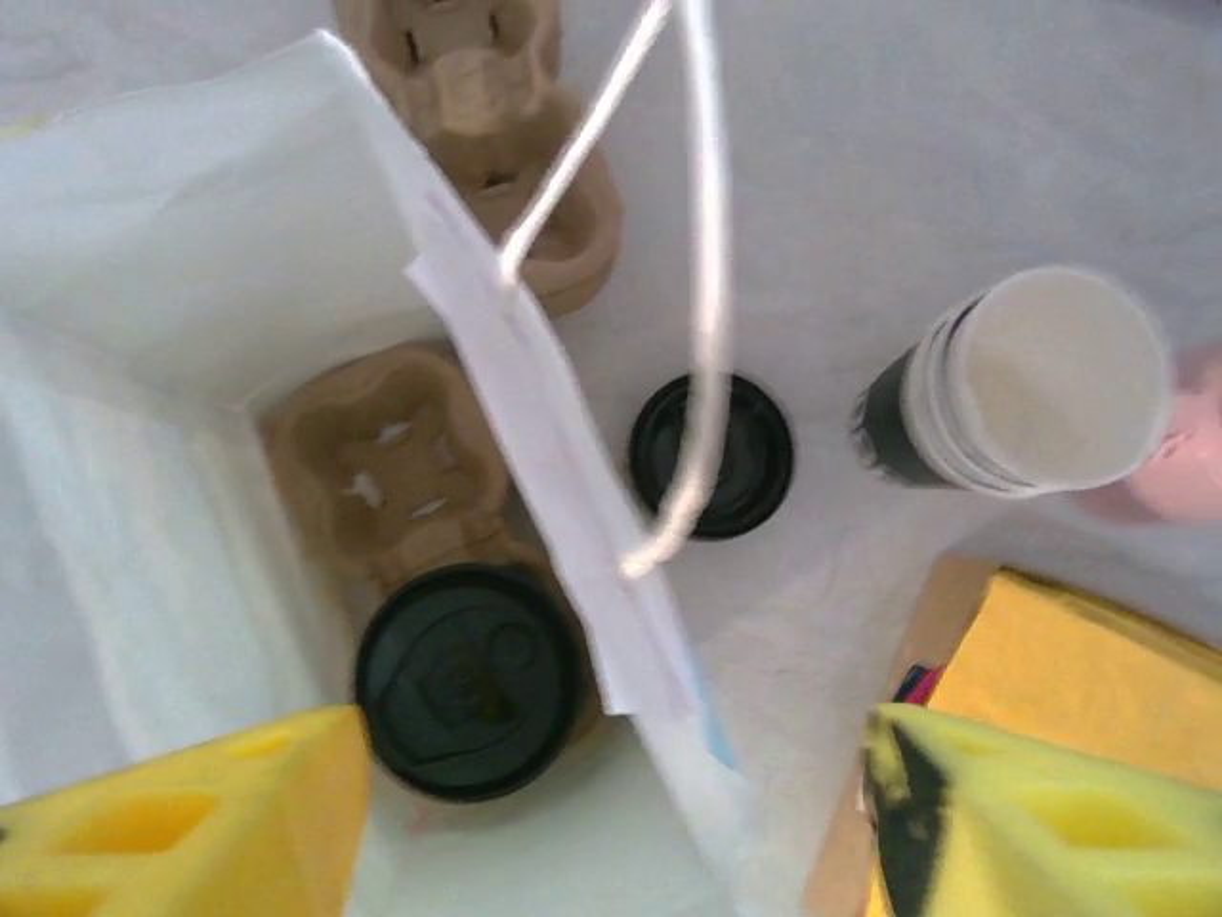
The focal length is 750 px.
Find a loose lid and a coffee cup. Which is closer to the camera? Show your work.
Loose lid: pixel (751, 463), depth: about 40.5 cm
Coffee cup: pixel (472, 677), depth: about 27.8 cm
Comparison: 27.8 < 40.5
Closer to the camera: coffee cup
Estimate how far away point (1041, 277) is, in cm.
29.1
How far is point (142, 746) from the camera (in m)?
0.184
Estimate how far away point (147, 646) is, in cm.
20.3
